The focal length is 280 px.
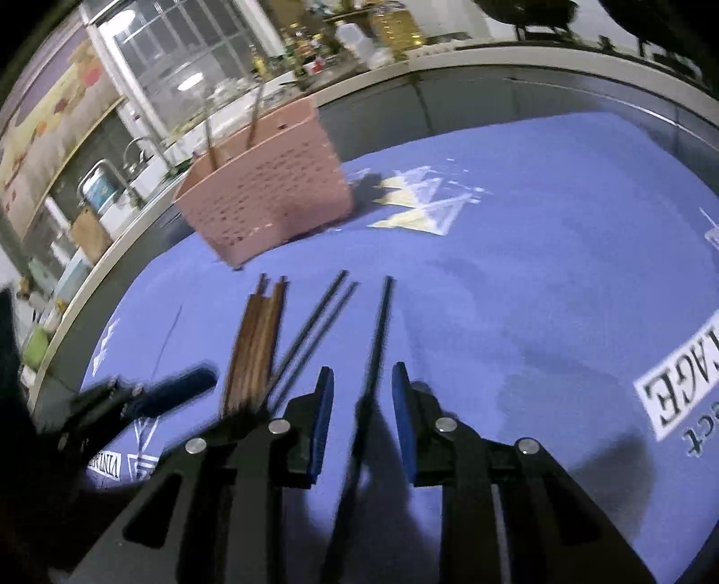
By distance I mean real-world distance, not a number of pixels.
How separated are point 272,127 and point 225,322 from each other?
0.716 feet

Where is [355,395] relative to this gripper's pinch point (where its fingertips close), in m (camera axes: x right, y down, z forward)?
(-0.005, 0.011, 0.014)

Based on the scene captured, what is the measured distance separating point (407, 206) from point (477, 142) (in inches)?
6.57

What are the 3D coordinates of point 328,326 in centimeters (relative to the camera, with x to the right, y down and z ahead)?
(-2.2, 1.2, 18.0)

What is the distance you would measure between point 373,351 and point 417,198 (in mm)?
153

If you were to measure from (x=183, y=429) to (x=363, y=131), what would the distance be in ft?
2.706

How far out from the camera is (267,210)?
0.238m

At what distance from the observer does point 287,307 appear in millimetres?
206

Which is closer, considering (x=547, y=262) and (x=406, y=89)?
(x=547, y=262)

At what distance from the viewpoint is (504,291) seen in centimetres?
14.5

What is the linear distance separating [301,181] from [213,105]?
1134 mm

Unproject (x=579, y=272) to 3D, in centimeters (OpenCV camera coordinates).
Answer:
(13.3, -2.1, 13.0)

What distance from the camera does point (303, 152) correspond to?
0.204 meters

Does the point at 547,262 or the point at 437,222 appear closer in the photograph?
the point at 547,262

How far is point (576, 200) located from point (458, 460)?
0.724 ft

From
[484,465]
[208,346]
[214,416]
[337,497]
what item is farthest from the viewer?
[208,346]

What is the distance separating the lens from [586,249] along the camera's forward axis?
136 millimetres

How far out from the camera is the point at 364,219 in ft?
0.800

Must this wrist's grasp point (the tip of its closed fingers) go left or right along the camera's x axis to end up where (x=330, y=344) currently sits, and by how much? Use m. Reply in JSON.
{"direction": "left", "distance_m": 0.021}

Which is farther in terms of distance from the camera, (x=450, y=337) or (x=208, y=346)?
(x=208, y=346)

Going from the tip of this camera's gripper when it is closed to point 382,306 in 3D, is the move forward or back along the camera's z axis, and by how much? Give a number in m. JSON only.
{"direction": "forward", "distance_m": 0.043}

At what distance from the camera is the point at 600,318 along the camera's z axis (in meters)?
0.109

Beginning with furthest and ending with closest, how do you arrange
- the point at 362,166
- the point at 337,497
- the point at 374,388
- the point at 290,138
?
the point at 362,166 → the point at 290,138 → the point at 374,388 → the point at 337,497

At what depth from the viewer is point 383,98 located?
650mm

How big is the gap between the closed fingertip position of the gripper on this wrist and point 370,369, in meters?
0.020

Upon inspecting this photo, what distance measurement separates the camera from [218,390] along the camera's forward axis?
183 mm

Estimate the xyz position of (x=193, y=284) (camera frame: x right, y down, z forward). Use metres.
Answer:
(-0.219, -0.030, 0.309)
